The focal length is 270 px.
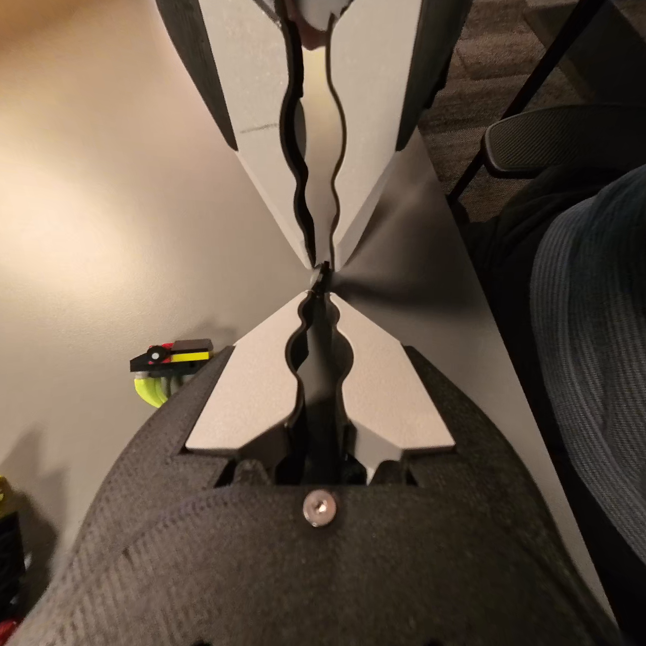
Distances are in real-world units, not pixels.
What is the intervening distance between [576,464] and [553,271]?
0.13 metres

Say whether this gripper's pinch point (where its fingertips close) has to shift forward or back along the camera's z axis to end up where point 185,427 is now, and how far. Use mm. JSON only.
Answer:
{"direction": "back", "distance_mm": 84}

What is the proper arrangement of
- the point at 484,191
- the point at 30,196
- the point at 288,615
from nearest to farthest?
the point at 288,615, the point at 30,196, the point at 484,191

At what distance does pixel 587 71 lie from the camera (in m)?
1.23

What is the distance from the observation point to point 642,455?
0.14 m

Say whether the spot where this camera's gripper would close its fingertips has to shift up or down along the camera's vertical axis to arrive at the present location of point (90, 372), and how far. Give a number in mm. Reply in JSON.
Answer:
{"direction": "down", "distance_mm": 40}

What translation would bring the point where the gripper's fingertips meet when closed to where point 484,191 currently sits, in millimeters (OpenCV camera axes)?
(608, -481, 870)

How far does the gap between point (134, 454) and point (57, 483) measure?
10.6 centimetres

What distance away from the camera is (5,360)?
5.36 inches

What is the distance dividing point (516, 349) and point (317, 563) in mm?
239

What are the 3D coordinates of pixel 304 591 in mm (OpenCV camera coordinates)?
(-3, 40, 41)

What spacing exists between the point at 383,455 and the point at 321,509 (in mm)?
21

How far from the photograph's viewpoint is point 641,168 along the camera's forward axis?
198 millimetres

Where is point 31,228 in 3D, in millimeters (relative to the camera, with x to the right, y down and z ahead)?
(-169, -55, 157)

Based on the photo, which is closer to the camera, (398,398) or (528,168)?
(398,398)

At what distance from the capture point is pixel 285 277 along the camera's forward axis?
0.16 metres

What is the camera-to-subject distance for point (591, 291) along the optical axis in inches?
6.87

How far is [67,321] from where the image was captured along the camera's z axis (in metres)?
0.14

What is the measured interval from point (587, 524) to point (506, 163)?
1.082 ft

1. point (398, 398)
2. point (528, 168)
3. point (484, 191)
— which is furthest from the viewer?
point (484, 191)

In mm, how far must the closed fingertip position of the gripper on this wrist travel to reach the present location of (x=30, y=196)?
187

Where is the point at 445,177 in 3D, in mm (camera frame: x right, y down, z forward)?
(464, -552, 1026)

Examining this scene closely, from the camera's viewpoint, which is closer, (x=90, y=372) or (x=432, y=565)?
(x=432, y=565)

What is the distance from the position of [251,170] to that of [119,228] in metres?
0.10

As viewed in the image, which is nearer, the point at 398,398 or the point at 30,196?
the point at 398,398

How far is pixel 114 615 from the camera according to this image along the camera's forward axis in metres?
0.04

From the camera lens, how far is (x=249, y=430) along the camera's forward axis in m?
0.07
